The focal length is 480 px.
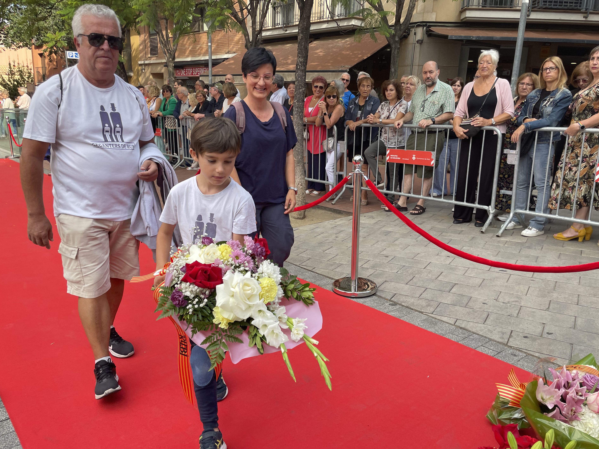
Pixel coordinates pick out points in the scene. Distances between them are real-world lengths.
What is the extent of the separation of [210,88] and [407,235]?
8083mm

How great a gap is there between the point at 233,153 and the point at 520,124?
5.09 meters

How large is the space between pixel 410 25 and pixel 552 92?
11952 mm

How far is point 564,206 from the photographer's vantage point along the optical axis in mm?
5934

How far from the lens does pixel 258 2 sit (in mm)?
13744

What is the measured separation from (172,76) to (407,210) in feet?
51.2

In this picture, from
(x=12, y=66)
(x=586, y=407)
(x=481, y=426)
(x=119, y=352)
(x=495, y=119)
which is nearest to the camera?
(x=586, y=407)

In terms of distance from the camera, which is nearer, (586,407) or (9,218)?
(586,407)

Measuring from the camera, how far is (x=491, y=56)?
245 inches

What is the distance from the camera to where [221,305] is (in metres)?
1.76

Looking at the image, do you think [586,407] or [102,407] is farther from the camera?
[102,407]

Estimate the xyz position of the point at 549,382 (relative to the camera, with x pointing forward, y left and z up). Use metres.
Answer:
(2.37, -1.22, -0.77)

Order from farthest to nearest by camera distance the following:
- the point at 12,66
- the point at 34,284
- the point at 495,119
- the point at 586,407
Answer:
the point at 12,66 → the point at 495,119 → the point at 34,284 → the point at 586,407

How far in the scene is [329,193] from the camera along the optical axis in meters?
4.74

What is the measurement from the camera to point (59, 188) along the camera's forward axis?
275 cm

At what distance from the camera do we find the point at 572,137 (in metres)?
5.65

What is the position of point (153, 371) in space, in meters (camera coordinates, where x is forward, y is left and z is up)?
(3.12, 0.95, -0.96)

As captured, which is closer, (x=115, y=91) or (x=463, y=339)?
(x=115, y=91)

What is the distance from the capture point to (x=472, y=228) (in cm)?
646

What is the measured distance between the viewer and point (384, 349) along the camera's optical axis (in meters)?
3.39

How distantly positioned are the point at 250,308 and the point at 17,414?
182 cm

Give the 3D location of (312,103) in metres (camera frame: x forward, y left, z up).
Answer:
(8.64, -0.23, 2.18)

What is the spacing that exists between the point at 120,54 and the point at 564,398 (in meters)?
3.05
